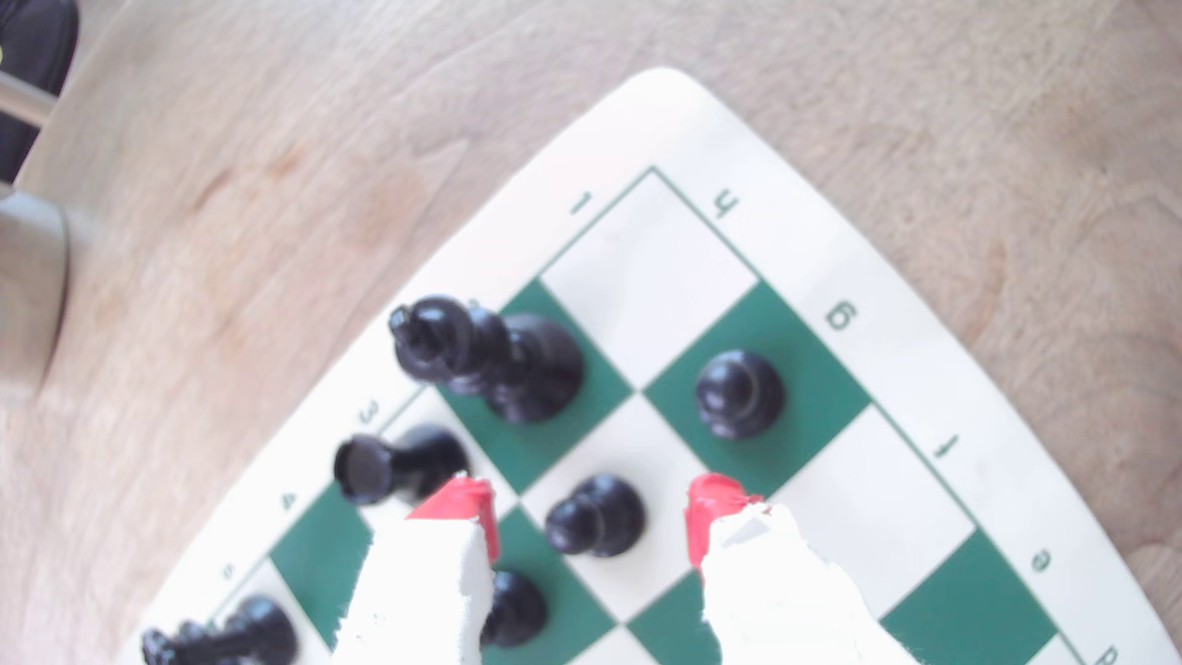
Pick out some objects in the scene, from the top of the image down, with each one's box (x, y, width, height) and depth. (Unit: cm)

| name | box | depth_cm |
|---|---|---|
| green and white chessboard | [143, 70, 1037, 595] | 17.5 |
| black chess pawn | [389, 296, 195, 127] | 16.1 |
| black chess pawn | [695, 350, 89, 89] | 14.5 |
| black chess pawn | [334, 425, 135, 80] | 14.7 |
| black chess pawn | [545, 474, 101, 83] | 15.6 |
| black chess pawn | [480, 571, 67, 77] | 16.1 |

